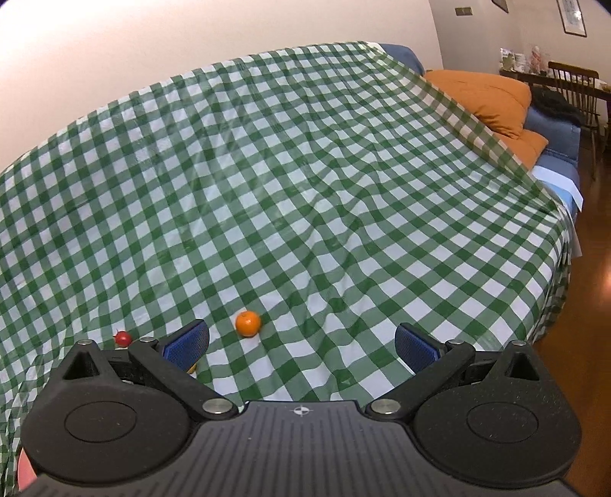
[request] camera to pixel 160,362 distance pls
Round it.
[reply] Approx. 7 cm.
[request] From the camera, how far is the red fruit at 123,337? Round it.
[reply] Approx. 44 cm.
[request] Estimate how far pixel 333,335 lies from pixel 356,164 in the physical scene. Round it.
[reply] Approx. 42 cm.
